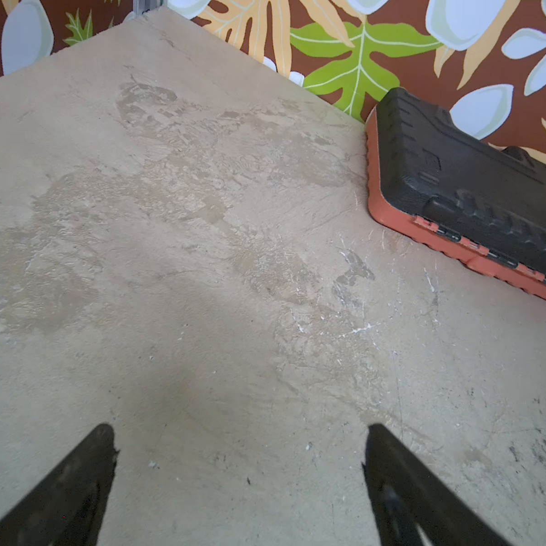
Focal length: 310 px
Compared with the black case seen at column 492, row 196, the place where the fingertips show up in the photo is lower.
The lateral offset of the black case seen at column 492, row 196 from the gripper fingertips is 257 mm to the right.
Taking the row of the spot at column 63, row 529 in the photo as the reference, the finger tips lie above it.
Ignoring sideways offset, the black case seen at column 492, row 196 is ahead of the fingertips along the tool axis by 241 mm.
